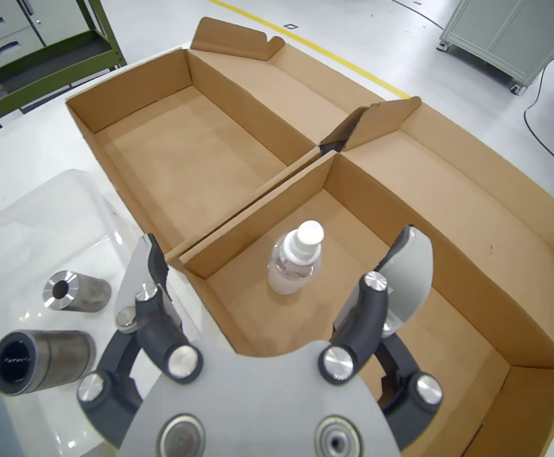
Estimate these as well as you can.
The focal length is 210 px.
I want to know how far point [368, 218] is from the camera. Answer in cm.
Answer: 26.4 cm
By what amount is point [227, 330] deeper than point [344, 395]? Answer in cm.
Answer: 12.2 cm
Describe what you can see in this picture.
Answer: A two-fingered gripper reaches over a white work surface with open brown cardboard boxes, one of them holding a small clear bottle with a white top. To the left, two metallic cylinders sit in a translucent plastic tray. Behind are a green-framed cart, a grey cabinet on wheels and a pale floor with a yellow line.
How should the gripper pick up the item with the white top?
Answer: Gently, by the sides, keeping it upright.
How far away does point [483, 171] sit from the point where this was shot? Answer in cm.
Answer: 30.0 cm
Where along the depth axis is the small white bottle at [296, 263], counting from the camera? Answer in cm.
Answer: 14.0 cm
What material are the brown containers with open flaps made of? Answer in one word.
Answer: Cardboard
